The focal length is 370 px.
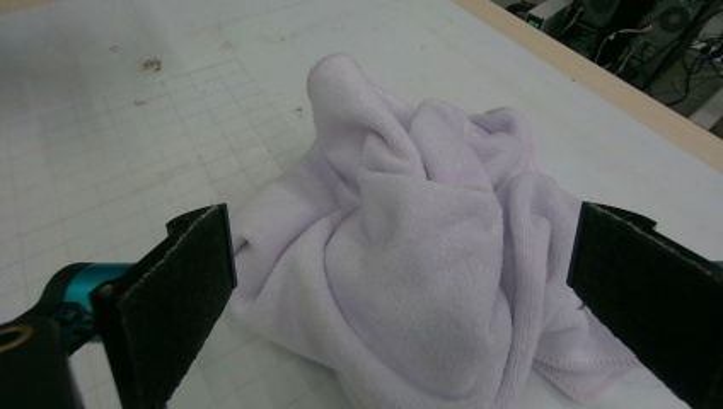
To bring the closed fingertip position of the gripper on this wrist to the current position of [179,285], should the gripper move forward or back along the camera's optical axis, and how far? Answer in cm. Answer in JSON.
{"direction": "back", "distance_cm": 4.1}

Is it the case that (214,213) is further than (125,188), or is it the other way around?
(125,188)

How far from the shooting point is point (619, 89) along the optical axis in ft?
1.217

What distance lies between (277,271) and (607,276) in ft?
0.434

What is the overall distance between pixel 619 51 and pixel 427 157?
157.5 cm

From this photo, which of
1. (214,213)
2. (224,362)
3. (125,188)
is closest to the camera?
(214,213)

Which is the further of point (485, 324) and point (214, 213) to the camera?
point (485, 324)

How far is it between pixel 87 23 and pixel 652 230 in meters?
0.506

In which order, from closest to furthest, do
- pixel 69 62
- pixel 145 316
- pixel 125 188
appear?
1. pixel 145 316
2. pixel 125 188
3. pixel 69 62

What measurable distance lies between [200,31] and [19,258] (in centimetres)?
27.1

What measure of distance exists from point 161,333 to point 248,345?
0.142 metres

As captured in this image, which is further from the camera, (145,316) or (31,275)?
(31,275)

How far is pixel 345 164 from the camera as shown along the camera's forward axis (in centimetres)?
19.6

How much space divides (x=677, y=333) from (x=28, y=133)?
0.394 m

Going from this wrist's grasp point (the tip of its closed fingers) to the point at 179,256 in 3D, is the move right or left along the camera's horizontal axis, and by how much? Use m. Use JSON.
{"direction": "left", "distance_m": 0.044}

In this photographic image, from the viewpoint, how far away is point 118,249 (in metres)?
0.228

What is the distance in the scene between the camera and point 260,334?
0.199 meters

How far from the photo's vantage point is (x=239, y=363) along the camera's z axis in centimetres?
19.0

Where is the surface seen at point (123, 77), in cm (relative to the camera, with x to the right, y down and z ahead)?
(-21.5, -11.7, 33.4)

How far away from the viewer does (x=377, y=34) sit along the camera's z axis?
386 millimetres

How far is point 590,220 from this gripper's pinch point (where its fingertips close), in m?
0.052

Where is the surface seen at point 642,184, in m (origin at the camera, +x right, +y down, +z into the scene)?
(0.217, -0.016, 0.282)

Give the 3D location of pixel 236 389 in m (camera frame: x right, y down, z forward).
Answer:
(-0.062, 0.091, 0.183)

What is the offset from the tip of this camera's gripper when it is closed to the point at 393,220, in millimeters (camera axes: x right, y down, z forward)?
(5, -2, 46)

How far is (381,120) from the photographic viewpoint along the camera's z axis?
17.9cm

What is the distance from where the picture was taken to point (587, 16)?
4.447 feet

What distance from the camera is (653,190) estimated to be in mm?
279
